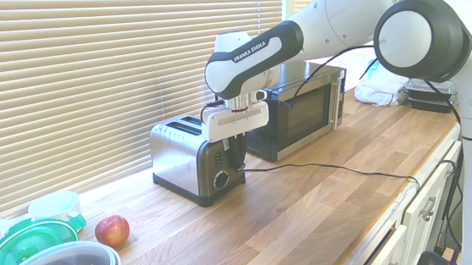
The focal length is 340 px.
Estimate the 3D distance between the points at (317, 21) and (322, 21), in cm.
1.0
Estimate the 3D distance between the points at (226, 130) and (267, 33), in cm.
32.3
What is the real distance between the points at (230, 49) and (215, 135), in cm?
21.0
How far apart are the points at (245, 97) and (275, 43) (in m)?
0.262
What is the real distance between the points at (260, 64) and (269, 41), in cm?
4.6
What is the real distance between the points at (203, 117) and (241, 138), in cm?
13.3
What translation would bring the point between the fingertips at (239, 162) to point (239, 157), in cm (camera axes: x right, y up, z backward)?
0.2, 1.4, 2.0
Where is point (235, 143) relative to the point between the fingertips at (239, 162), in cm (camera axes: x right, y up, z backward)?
-0.7, 5.3, 4.6
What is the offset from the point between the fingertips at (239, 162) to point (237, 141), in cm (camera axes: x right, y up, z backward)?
-0.1, 5.7, 4.2
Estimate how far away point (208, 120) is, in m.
0.827
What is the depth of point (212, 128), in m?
0.838
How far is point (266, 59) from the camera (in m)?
0.620
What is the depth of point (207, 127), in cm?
83.3
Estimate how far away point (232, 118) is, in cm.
87.5
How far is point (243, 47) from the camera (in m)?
0.644
